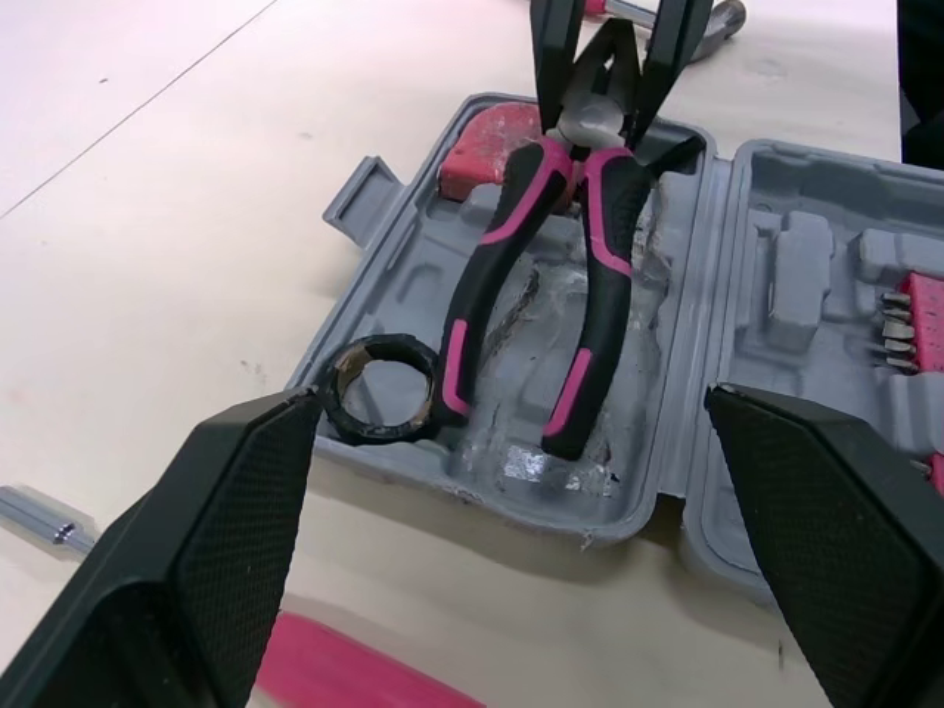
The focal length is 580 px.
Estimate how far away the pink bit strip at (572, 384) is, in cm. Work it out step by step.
Real size ≈ 2.7 cm
Edges: (551, 435), (588, 350)
Size in pixels = sqrt((588 - 551)^2 + (435 - 350)^2) = 93 px
Depth = focal length * real size / size in pixels = 580 * 2.7 / 93 = 16.8 cm
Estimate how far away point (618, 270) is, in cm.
17.5
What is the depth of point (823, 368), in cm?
21.0
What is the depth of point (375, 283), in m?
0.225
